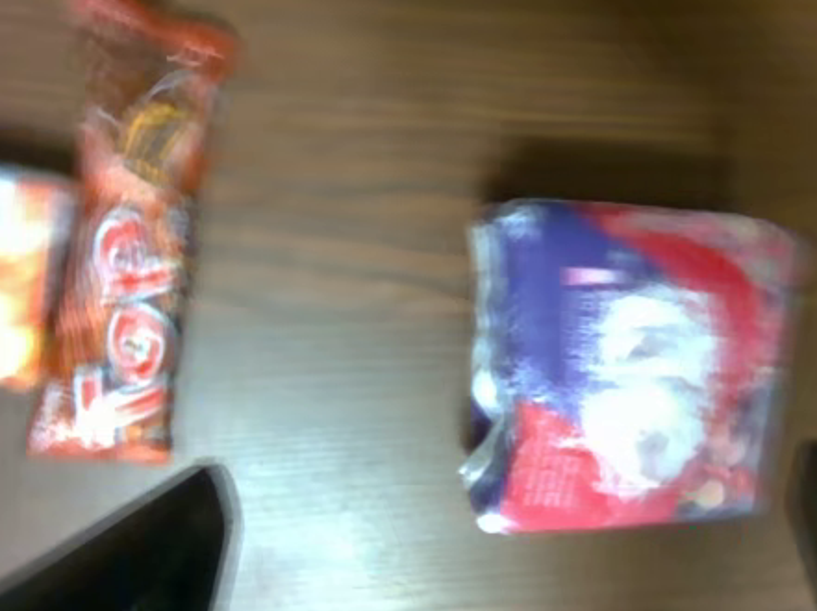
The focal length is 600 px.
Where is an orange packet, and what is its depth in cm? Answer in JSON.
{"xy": [156, 54], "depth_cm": 22.3}
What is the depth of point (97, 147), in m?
0.218
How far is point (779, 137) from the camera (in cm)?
28.8
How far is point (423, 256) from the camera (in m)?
0.263
